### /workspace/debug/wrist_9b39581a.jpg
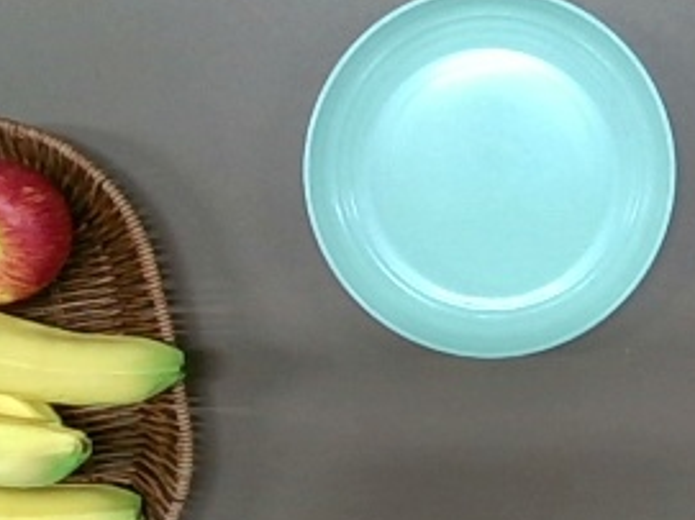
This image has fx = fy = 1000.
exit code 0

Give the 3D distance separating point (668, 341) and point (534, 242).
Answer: 96mm
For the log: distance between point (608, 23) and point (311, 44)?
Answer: 162mm
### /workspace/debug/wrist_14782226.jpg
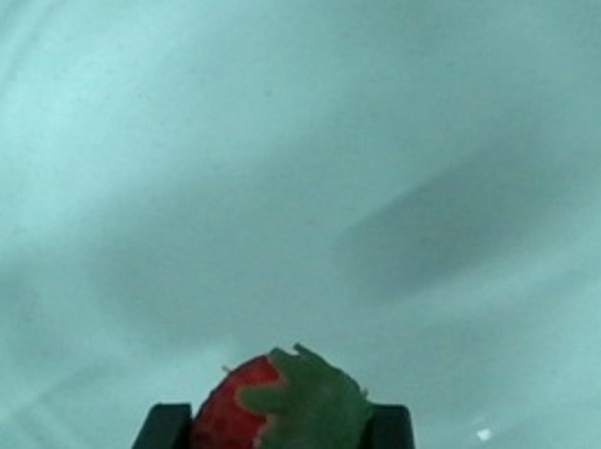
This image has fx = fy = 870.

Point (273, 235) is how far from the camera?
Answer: 187mm
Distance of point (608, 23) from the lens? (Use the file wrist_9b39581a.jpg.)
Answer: 525mm
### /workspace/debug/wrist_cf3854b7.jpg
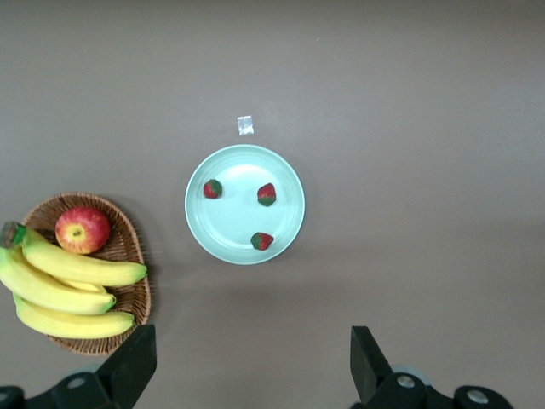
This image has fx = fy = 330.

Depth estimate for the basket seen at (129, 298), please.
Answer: 571mm
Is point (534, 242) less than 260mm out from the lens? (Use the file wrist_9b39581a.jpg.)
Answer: No
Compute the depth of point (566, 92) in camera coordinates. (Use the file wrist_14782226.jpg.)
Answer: 172mm
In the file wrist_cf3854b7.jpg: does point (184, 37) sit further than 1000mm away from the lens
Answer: No
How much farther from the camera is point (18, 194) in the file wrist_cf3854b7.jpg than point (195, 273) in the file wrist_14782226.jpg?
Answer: 377mm
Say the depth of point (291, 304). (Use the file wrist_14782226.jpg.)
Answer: 195mm
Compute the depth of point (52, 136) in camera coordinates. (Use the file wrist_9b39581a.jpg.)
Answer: 553mm
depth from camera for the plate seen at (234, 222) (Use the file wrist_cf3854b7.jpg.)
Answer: 564mm
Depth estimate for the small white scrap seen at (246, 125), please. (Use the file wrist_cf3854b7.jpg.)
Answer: 556mm
